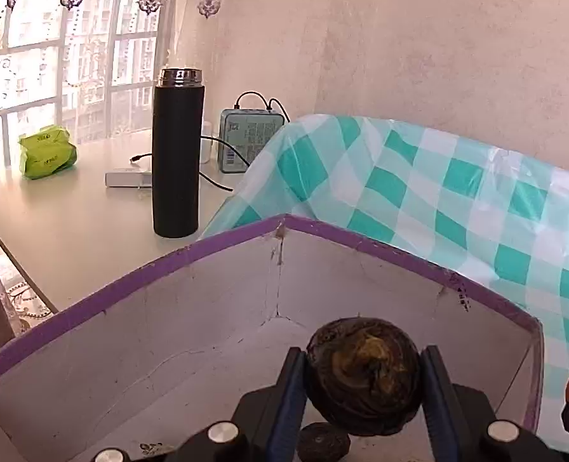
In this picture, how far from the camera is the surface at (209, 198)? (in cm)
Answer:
Looks like 66.4 cm.
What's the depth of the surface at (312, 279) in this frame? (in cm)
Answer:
About 37.2 cm.
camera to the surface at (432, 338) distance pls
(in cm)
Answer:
31.1 cm.
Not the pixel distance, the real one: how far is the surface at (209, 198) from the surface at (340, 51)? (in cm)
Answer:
~52.9 cm
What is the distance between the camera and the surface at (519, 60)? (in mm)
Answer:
About 789 mm.
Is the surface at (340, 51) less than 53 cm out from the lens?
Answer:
no
